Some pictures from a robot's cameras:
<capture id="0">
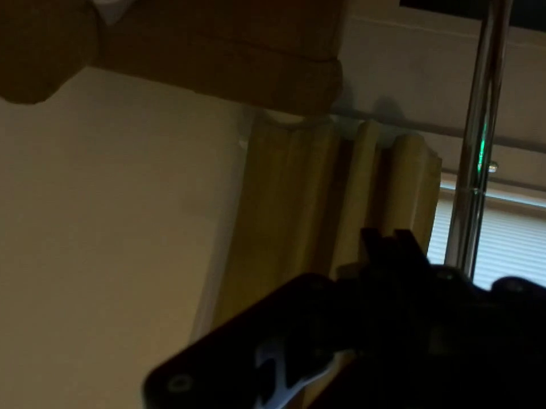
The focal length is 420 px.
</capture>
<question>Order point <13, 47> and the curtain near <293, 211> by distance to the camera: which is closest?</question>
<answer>point <13, 47></answer>
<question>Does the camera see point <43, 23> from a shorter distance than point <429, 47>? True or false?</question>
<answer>true</answer>
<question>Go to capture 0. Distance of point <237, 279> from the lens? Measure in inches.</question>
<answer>roughly 46 inches</answer>
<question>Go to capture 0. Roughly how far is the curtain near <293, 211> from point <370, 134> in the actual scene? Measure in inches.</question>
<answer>roughly 12 inches</answer>
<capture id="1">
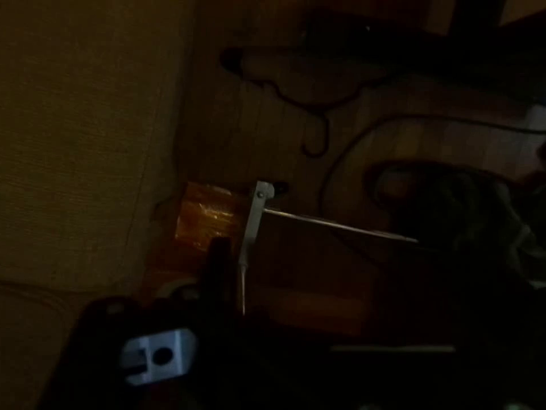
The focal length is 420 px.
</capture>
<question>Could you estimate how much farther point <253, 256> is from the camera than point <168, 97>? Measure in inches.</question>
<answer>roughly 19 inches</answer>
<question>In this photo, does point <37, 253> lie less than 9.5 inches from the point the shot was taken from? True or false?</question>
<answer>false</answer>
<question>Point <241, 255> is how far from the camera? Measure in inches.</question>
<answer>roughly 32 inches</answer>
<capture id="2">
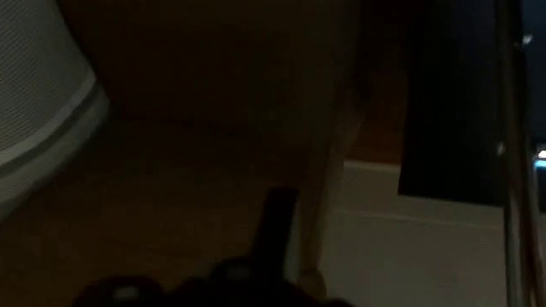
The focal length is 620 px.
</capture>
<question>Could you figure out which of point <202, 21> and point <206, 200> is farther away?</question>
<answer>point <206, 200></answer>
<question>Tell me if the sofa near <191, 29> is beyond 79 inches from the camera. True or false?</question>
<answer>false</answer>
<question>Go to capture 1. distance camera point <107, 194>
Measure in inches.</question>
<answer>roughly 17 inches</answer>
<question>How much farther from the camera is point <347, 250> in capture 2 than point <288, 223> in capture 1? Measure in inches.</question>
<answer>23 inches</answer>
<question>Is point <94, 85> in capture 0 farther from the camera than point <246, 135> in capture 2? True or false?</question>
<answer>true</answer>
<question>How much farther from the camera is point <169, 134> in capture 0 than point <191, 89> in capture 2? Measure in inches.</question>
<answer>13 inches</answer>
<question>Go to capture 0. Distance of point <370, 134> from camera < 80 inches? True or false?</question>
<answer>true</answer>
